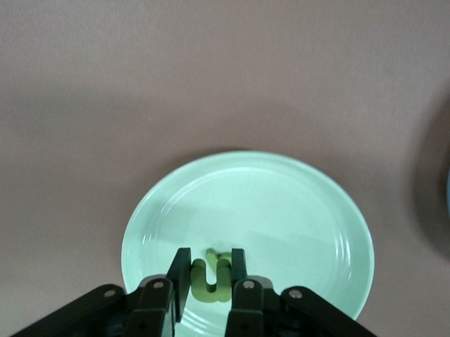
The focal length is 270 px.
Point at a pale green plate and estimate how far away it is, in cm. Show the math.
Pixel: (264, 203)
Edges: (133, 214), (371, 242)
Apparent size = sqrt((371 - 133)^2 + (242 - 214)^2) = 240 px
Actual size ≈ 17.7 cm
Distance from the camera = focal length * actual size / apparent size = 270 * 17.7 / 240 = 19.9 cm
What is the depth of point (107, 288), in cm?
11.0
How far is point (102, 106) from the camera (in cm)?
21.0
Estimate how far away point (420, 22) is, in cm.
18.4
